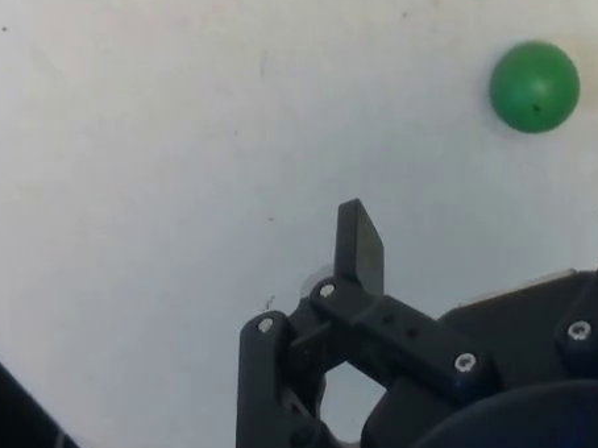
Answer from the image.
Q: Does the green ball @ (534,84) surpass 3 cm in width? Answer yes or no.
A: Yes.
